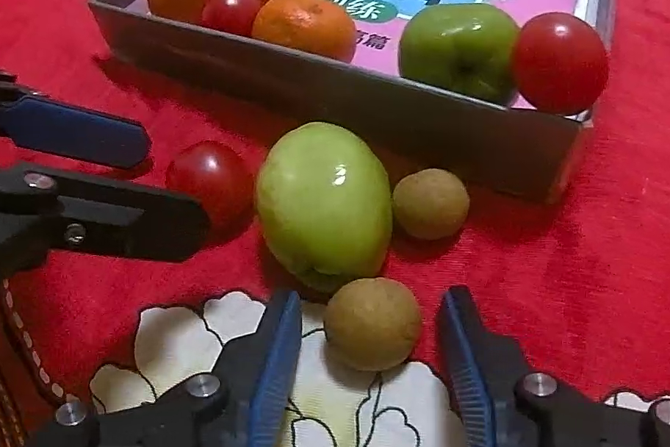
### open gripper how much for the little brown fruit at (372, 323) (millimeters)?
Probably around 25 mm.

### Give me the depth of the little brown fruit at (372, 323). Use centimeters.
About 10.7 cm.

